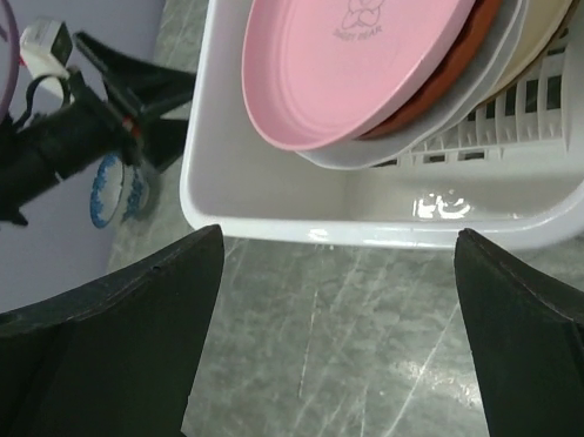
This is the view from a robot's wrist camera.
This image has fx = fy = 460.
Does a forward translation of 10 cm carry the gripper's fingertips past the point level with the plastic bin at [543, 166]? Nope
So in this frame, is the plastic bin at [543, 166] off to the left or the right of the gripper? Right
